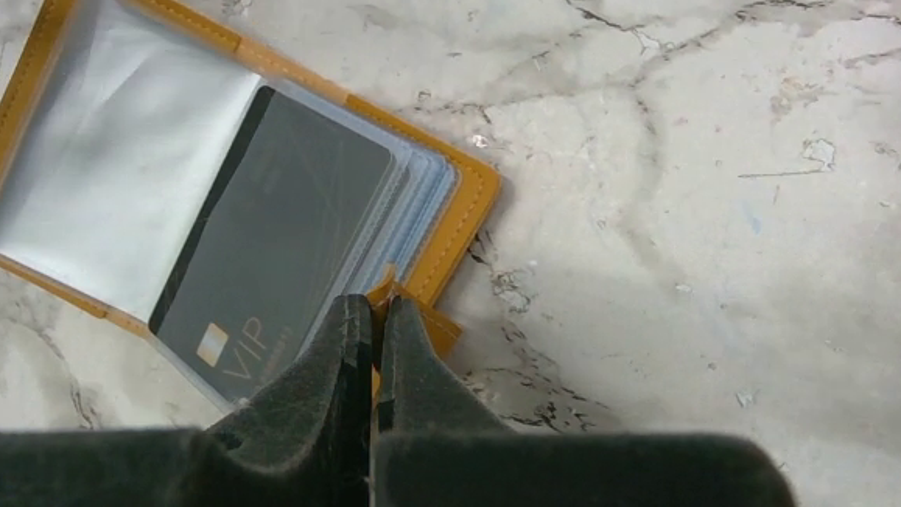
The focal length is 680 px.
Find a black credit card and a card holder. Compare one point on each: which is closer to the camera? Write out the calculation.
Black credit card: at (302, 176), depth ≈ 19.0 cm
Card holder: at (45, 246), depth ≈ 22.7 cm
Depths: 19.0 < 22.7
Closer to the camera: black credit card
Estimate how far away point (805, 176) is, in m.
0.155
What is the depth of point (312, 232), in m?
0.187
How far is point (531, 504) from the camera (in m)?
0.031
